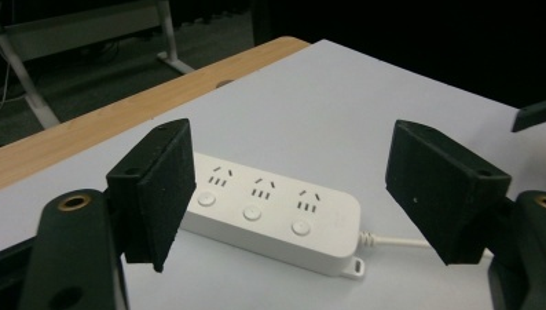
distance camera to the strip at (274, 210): 0.256 m
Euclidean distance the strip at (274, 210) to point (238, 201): 0.032 m
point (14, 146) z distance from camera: 0.356 m
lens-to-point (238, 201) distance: 0.260 m
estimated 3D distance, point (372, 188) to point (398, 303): 0.120 m
